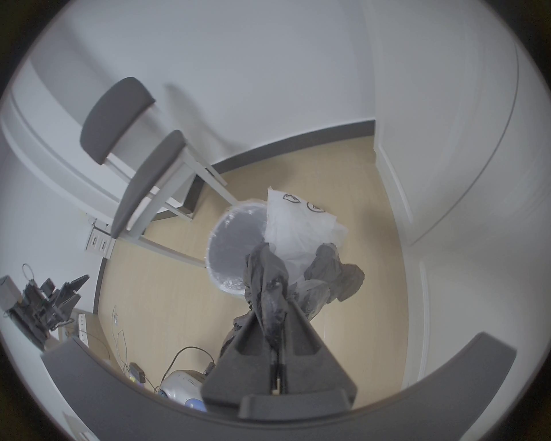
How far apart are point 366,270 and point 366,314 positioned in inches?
5.33

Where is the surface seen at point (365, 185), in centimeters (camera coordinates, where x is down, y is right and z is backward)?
(-14.4, 36.4, -53.4)

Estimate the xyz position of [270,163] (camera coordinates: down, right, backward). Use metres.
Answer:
(-0.328, -0.027, -0.814)

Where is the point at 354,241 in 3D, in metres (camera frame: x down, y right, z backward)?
(0.070, 0.270, -0.468)

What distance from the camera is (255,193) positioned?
2.458 feet

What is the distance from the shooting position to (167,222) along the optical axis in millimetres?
1021

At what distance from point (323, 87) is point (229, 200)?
60.0 cm

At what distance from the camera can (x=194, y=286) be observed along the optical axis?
65.3 centimetres

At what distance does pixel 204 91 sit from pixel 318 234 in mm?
773

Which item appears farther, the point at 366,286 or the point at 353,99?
the point at 353,99

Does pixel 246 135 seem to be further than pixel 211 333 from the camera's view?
Yes

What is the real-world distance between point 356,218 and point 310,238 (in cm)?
44.8

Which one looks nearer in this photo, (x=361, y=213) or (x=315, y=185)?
(x=361, y=213)

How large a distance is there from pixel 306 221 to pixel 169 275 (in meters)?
0.972

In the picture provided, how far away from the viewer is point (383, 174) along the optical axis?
1.556 feet

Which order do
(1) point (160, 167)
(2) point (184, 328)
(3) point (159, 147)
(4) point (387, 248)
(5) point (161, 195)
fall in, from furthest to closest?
(2) point (184, 328), (3) point (159, 147), (4) point (387, 248), (5) point (161, 195), (1) point (160, 167)

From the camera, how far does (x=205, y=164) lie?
2.413ft

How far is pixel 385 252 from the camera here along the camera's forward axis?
41.0 centimetres

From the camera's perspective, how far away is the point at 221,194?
496 millimetres

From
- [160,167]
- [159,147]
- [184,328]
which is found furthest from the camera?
[184,328]

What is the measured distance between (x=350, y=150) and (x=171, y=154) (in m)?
0.728

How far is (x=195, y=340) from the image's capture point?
1.701ft

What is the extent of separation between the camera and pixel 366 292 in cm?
38.6
